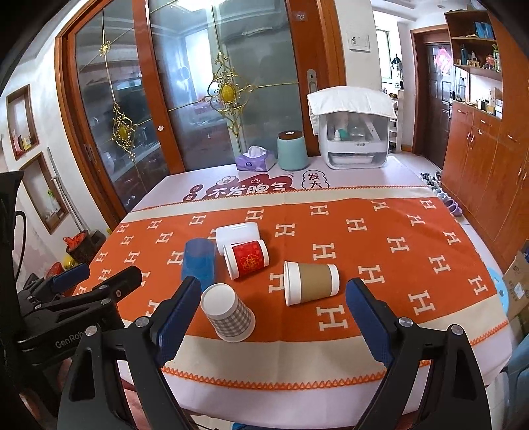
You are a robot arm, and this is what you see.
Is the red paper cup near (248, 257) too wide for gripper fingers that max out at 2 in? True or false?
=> true
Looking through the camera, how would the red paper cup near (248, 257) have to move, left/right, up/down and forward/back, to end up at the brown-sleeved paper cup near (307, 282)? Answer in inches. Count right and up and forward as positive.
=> 3.9, -1.2, -2.6
